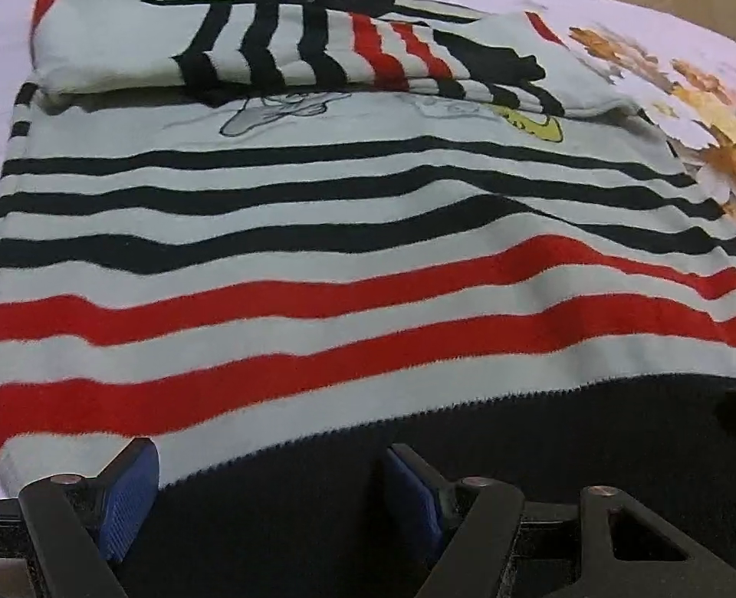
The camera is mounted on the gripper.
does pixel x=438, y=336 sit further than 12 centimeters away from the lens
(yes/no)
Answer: Yes.
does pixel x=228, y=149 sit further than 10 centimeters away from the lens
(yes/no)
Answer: Yes.
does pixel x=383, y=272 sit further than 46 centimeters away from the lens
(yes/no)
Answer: No.
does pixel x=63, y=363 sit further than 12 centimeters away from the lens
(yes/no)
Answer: Yes.
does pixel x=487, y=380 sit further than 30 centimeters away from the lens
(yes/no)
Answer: No.
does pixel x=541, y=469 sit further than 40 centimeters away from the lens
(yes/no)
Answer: No.
